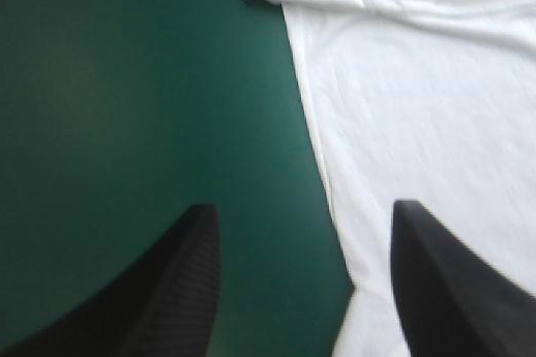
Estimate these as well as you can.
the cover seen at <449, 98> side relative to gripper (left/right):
right
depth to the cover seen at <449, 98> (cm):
38.6
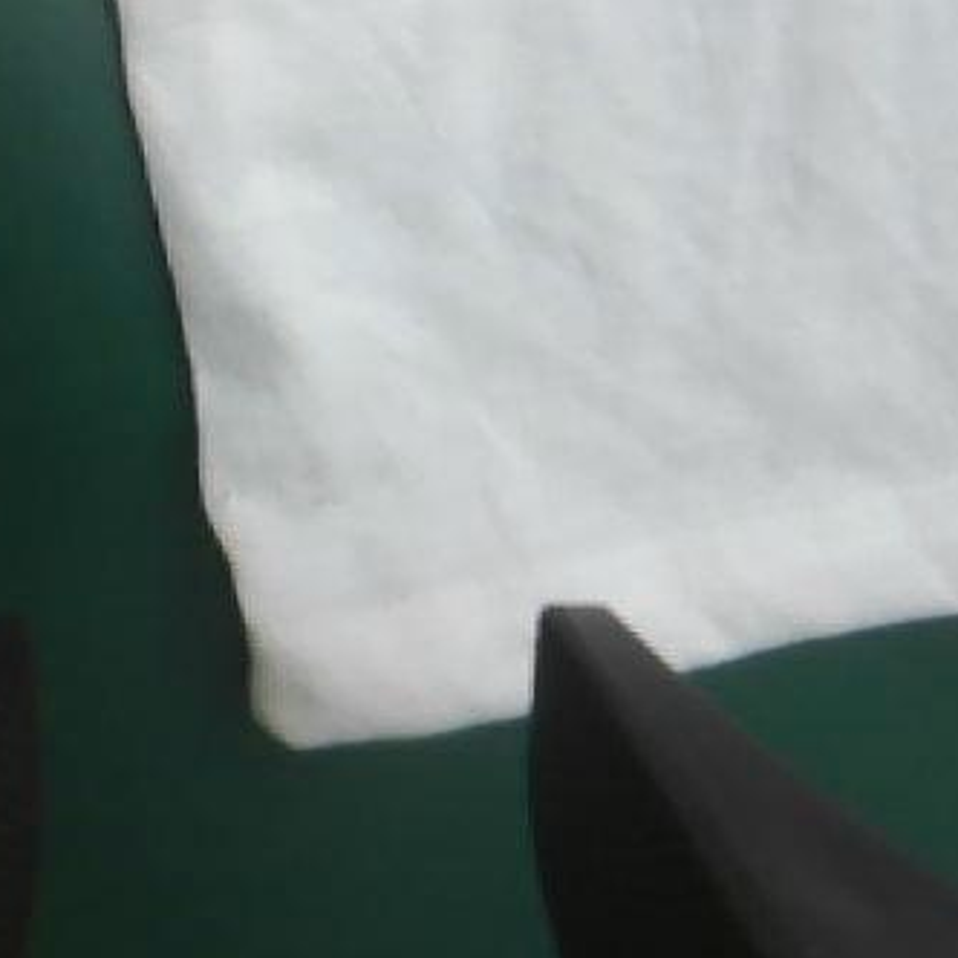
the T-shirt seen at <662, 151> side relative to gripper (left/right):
right
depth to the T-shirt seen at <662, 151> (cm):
19.4
